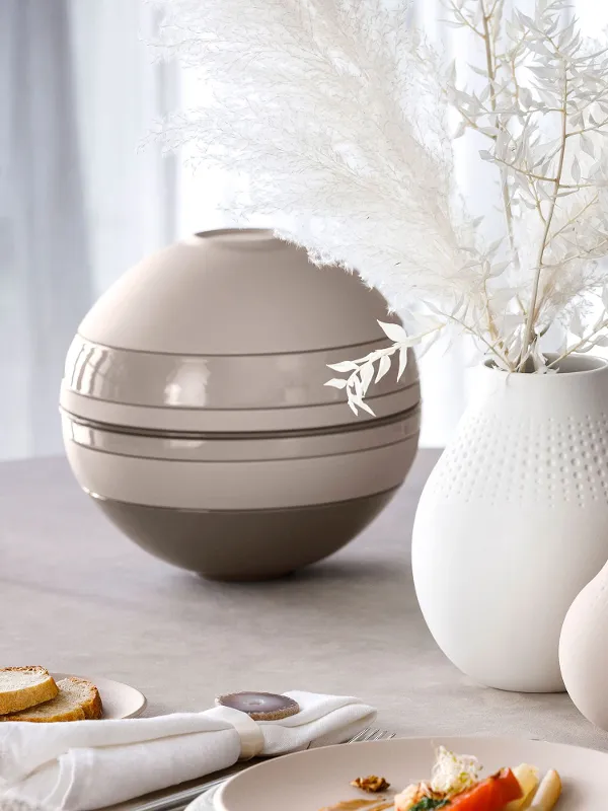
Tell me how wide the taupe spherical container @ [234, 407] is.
~22 centimeters
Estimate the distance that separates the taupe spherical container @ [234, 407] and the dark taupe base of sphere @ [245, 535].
~9 centimeters
